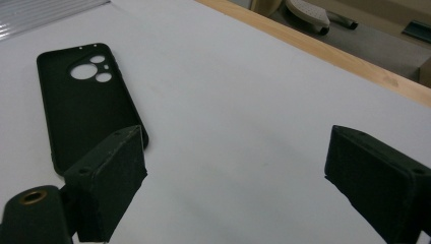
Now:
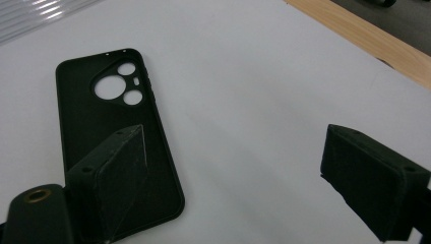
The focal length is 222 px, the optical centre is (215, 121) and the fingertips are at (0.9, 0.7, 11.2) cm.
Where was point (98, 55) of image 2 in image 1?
[72, 48]
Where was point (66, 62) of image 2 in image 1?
[45, 53]
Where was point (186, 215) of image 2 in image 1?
[151, 148]
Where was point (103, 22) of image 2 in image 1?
[76, 29]
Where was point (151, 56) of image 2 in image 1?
[118, 50]
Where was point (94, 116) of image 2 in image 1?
[71, 90]
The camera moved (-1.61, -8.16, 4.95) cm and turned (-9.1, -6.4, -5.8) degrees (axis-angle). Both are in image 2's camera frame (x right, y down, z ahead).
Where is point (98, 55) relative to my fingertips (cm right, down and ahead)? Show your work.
In image 1: (72, 48)
Lens distortion: small
With the camera's turn undone = (72, 48) rotated by (9.1, 6.4, 5.8) degrees = (106, -1)
Shift in y = -1 - 55 = -56 px
Pixels from centre = -1 - 121 = -122 px
Depth = (focal length × move down - pixels from centre × move ahead) / shift = (222 × (-8.16) - (-122) × 4.95) / (-56) = (-1811.52 - (-603.9)) / (-56) = -1207.62 / (-56) = 21.6 cm
Right of the camera = (x - centre x) × depth / focal length = (98 - 215) × 21.6 / 222 = -11.4 cm
Down from the camera = (y - centre y) × depth / focal length = (55 - 121) × 21.6 / 222 = -6.4 cm
From the fingertips = (right, down, depth) - fingertips = (-11.4, -6.4, 21.6) - (0.9, 0.7, 11.2) = (-12.3, -7.1, 10.4) cm
If I closed now, would that point be between the fingertips? no
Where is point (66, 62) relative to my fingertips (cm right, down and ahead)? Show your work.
In image 1: (45, 53)
Lens distortion: small
With the camera's turn undone = (45, 53) rotated by (9.1, 6.4, 5.8) degrees = (81, 3)
Shift in y = 3 - 62 = -59 px
Pixels from centre = 3 - 121 = -118 px
Depth = (focal length × move down - pixels from centre × move ahead) / shift = (222 × (-8.16) - (-118) × 4.95) / (-59) = (-1811.52 - (-584.1)) / (-59) = -1227.42 / (-59) = 20.8 cm
Right of the camera ≈ -14.1 cm
Down from the camera ≈ -5.6 cm
From the fingertips = (right, down, depth) - fingertips = (-14.1, -5.6, 20.8) - (0.9, 0.7, 11.2) = (-15.0, -6.3, 9.6) cm
If I closed now, would that point be between the fingertips? no
